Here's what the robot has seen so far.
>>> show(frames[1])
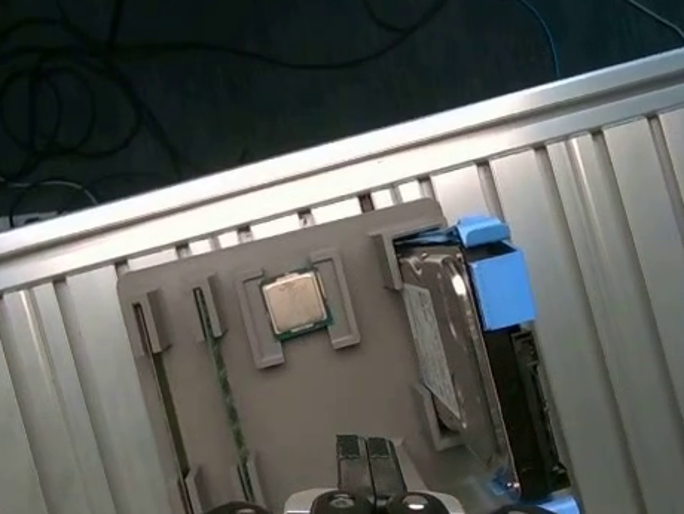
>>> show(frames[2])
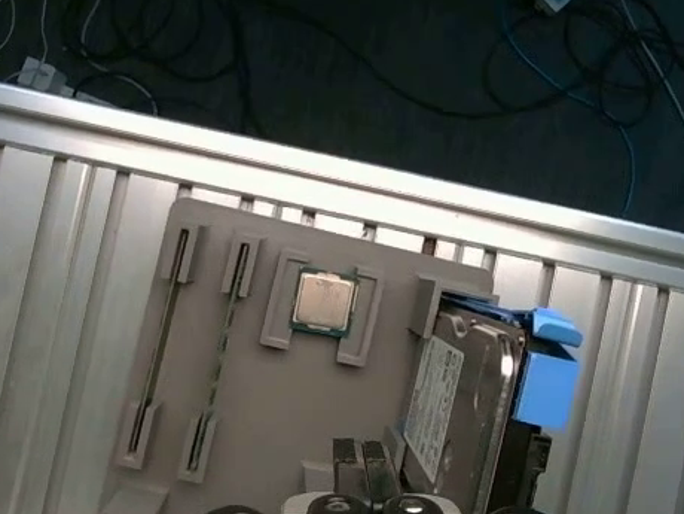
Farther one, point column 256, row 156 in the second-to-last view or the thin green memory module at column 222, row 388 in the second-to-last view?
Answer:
point column 256, row 156 in the second-to-last view
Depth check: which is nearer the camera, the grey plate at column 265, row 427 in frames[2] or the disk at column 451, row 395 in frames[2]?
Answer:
the disk
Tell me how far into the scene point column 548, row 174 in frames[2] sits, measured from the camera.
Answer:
124.1 centimetres
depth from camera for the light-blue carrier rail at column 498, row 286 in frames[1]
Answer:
21.9 centimetres
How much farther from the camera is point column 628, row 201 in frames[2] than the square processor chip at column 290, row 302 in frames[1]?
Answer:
90.1 centimetres
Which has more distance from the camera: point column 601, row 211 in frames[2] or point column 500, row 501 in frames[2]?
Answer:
point column 601, row 211 in frames[2]
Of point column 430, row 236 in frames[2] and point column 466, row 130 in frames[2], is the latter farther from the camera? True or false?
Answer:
true
